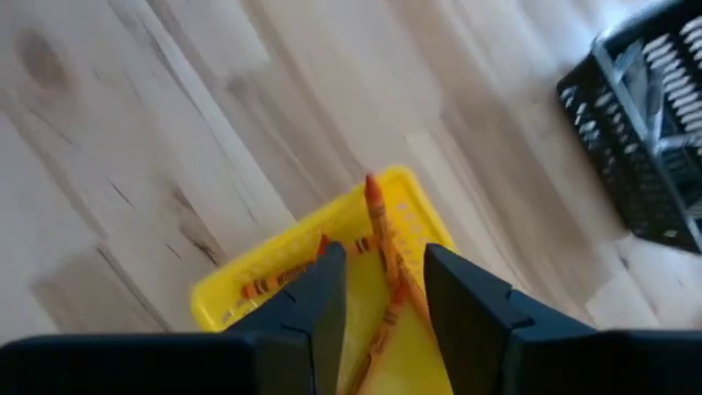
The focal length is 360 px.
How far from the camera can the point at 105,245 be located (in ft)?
0.629

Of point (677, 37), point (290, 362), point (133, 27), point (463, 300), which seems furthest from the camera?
point (677, 37)

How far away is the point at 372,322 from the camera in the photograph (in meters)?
0.213

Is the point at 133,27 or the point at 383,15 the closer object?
the point at 133,27

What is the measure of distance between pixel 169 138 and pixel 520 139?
23.0 cm

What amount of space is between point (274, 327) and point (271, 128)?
6.89 inches

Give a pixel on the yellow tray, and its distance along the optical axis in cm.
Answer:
[251,288], 19.5 cm

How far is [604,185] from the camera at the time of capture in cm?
26.1

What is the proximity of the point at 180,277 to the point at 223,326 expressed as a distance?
2.44 inches

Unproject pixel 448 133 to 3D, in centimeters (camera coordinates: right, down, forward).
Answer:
(6.1, -4.4, 24.1)

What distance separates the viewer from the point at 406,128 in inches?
9.26

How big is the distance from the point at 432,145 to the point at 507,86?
0.075 m

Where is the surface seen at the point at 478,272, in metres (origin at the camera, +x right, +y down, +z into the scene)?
(0.028, 0.018, 0.083)

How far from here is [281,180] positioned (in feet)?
0.705

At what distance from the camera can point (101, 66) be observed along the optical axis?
7.87 inches

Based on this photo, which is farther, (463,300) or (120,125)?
(120,125)

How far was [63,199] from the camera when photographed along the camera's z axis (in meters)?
0.189

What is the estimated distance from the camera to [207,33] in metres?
0.214
